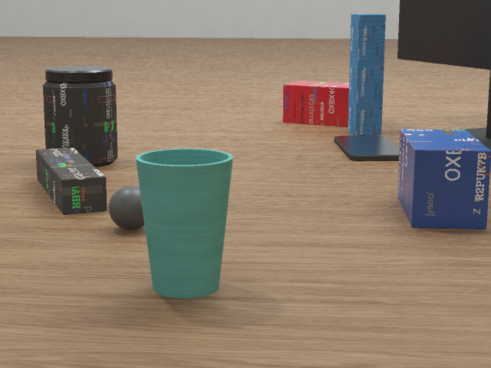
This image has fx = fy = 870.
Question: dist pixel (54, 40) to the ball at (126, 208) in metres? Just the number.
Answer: 3.598

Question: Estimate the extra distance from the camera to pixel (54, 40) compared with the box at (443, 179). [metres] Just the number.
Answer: 3.409

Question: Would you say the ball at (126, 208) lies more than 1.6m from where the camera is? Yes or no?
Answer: No.

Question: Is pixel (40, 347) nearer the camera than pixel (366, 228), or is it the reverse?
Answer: pixel (40, 347)

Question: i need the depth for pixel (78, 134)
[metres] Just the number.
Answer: 1.046

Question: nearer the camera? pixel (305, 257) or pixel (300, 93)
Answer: pixel (305, 257)

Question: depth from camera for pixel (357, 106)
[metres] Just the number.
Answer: 1.310

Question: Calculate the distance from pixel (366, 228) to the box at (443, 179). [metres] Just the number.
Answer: 0.083

